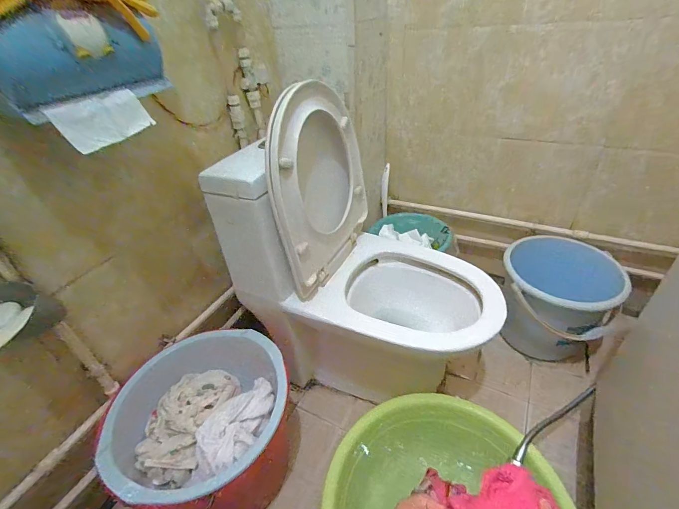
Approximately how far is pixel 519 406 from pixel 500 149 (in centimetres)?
79.3

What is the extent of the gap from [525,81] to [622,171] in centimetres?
39.0

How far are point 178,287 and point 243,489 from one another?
0.540 meters

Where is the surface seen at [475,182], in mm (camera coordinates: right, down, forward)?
(495, -264, 1235)

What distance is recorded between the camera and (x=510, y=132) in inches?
43.40

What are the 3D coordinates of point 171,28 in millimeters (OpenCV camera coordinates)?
(-348, -467, 701)

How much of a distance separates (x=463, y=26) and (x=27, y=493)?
5.018ft

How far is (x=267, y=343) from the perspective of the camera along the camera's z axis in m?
0.772

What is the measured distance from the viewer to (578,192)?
108.4 cm

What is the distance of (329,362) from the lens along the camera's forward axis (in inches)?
41.55

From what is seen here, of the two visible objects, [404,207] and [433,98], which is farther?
[404,207]

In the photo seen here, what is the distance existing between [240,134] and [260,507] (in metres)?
0.963

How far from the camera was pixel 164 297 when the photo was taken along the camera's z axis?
87.4 cm

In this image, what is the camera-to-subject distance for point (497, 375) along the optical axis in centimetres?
105.7

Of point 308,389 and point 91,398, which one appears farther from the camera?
point 308,389

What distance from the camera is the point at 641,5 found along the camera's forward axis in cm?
81.2

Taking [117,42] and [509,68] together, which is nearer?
[117,42]

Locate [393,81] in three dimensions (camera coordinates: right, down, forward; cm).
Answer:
(18.3, -58.5, 114.9)

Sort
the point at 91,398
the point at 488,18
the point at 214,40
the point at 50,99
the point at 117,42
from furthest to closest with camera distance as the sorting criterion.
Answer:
1. the point at 488,18
2. the point at 214,40
3. the point at 91,398
4. the point at 117,42
5. the point at 50,99

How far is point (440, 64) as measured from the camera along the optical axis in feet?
3.585

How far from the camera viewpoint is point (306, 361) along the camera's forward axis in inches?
40.98

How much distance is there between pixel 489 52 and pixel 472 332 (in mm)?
840

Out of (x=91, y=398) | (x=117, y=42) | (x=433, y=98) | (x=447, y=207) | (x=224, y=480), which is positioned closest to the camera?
(x=117, y=42)
